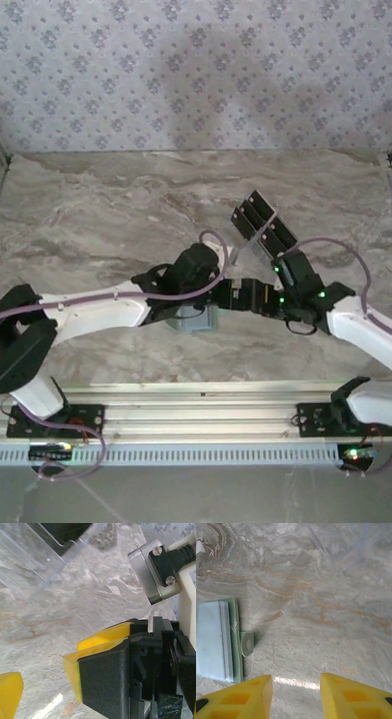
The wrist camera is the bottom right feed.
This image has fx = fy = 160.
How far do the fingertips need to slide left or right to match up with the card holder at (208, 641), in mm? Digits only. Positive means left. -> 105
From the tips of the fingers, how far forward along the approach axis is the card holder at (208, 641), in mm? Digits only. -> 94
